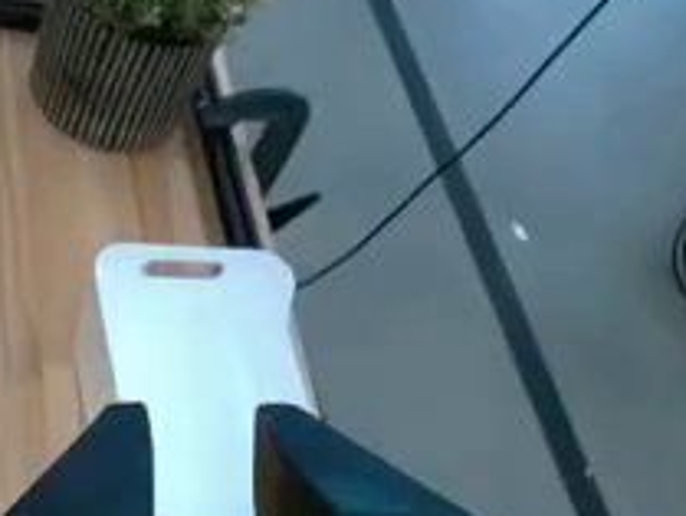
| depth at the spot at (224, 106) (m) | 0.87 |
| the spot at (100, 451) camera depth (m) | 0.09 |
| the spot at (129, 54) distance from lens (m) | 0.75 |
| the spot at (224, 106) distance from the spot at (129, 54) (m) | 0.13 |
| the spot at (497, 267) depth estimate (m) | 2.32 |
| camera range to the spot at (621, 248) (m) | 2.54 |
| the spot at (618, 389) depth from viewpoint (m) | 2.25 |
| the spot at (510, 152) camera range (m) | 2.59 |
